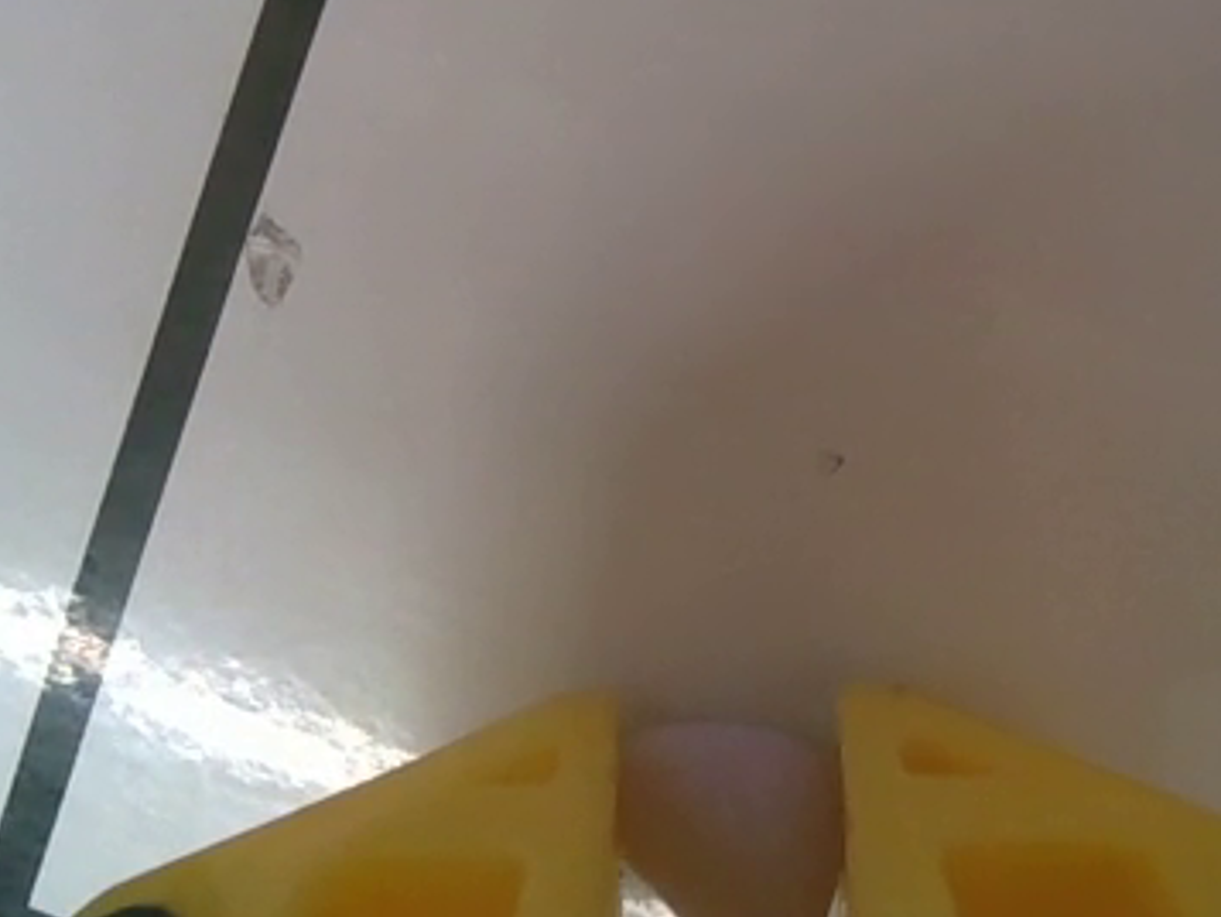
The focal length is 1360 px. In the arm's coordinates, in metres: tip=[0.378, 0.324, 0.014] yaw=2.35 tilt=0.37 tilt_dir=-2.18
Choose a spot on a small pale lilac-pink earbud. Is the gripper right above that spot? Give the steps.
Small pale lilac-pink earbud: at (737, 802)
Going straight down, the gripper lands at: (730, 766)
Gap right in the image: about 0.001 m
Gap up in the image: about -0.001 m
Image right, in the arm's axes = (cos(yaw), sin(yaw)) = (cos(2.35), sin(2.35)) = (-0.703, 0.711)
Image up, in the arm's axes = (-sin(yaw), cos(yaw)) = (-0.711, -0.703)
Move = gap right * image right + gap up * image up = 0.001 * (-0.703, 0.711) + (-0.001) * (-0.711, -0.703) = (0.000, 0.001) m
New position = tip + move = (0.378, 0.324) + (0.000, 0.001) = (0.378, 0.325) m
Distance to move = sqrt(0.000^2 + 0.001^2) = 0.001 m
Lined up (within 0.02 m)? 0.001 < 0.02, so yes
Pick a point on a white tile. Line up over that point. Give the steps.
White tile: at (976, 220)
Going straight down, the gripper lands at: (730, 766)
Gap right in the image: about 0.017 m
Gap up in the image: about 0.038 m
Image right, in the arm's axes = (cos(yaw), sin(yaw)) = (cos(2.35), sin(2.35)) = (-0.703, 0.711)
Image up, in the arm's axes = (-sin(yaw), cos(yaw)) = (-0.711, -0.703)
Move = gap right * image right + gap up * image up = 0.017 * (-0.703, 0.711) + 0.038 * (-0.711, -0.703) = (-0.039, -0.015) m
New position = tip + move = (0.378, 0.324) + (-0.039, -0.015) = (0.339, 0.309) m
Distance to move = sqrt((-0.039)^2 + (-0.015)^2) = 0.042 m
Already lined up (within 0.02 m)? 0.042 >= 0.02, so no
